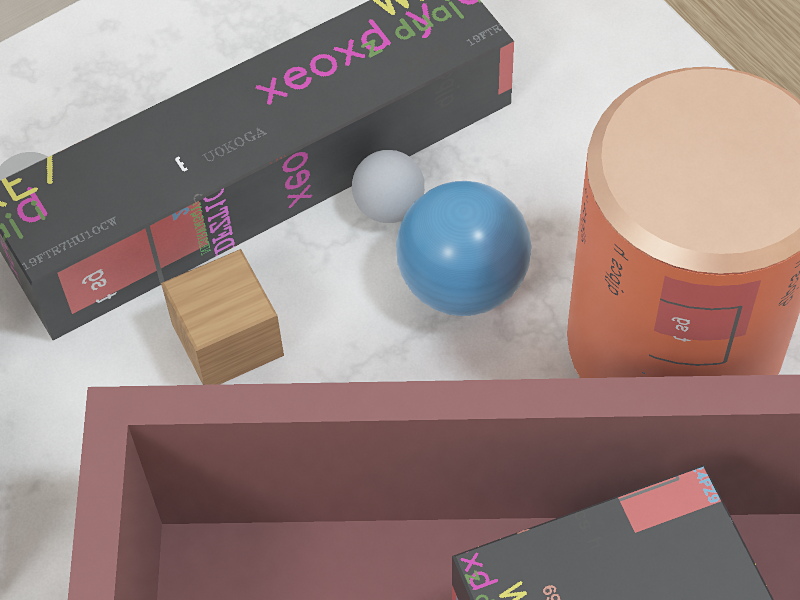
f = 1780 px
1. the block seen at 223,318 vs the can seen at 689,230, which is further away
the block
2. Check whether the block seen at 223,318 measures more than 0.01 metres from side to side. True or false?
true
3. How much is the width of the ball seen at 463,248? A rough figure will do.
approx. 0.05 metres
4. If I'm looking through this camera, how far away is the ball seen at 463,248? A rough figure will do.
approx. 0.59 metres
